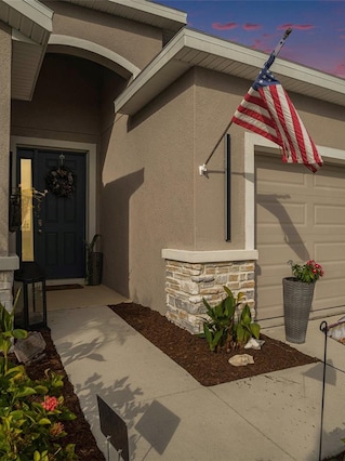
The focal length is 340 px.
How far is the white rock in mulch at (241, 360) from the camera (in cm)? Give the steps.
Edge pixels: (228, 361), (253, 358)
True span ≈ 25.3 cm
Span in pixels = √((253 - 228)² + (361 - 358)²) = 25 px
Distance = focal length · true span / span in pixels = 340 · 25.3 / 25 = 344.1 cm
